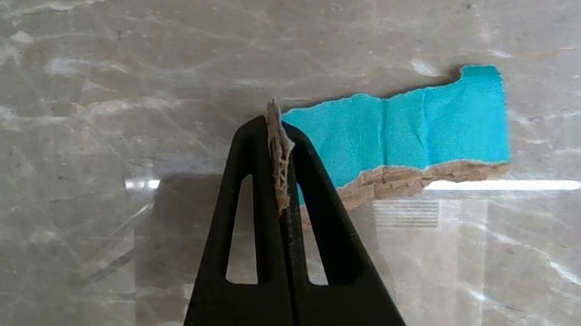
**In this picture, how far from the camera is the turquoise cardboard scrap seen at (408, 132)? Roughly is fine. Tell me briefly.**
15 centimeters or so.

**Depth estimate for the surface at (457, 324), please. Roughly is fine. Answer in a sentence.**
The surface at (457, 324) sits about 15 centimeters away.

**how far away is the surface at (467, 172) from the camera in this shot
Roughly is fine. Answer in a sentence.**
The depth is 15 centimeters.

**Taking 23 centimeters as the threshold, is the surface at (123, 116) beyond it from the camera? True or false?**
False.

**Work out how far the surface at (493, 230) is from the camera's viewpoint. Roughly is fine. Answer in a sentence.**
The surface at (493, 230) sits about 15 centimeters away.

